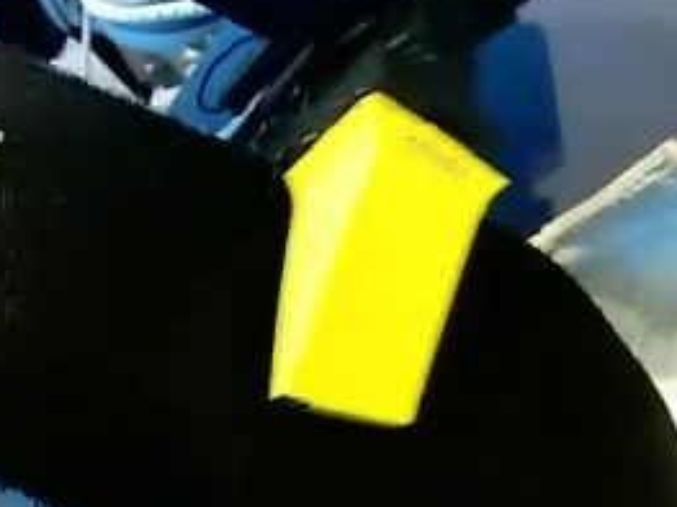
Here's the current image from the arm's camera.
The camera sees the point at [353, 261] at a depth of seven centimetres.
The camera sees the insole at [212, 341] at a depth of seven centimetres.
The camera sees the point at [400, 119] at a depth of eight centimetres.
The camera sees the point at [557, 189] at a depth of twenty-six centimetres.
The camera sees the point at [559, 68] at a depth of thirty-three centimetres.
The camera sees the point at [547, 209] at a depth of twenty-five centimetres.
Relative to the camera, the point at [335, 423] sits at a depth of seven centimetres.
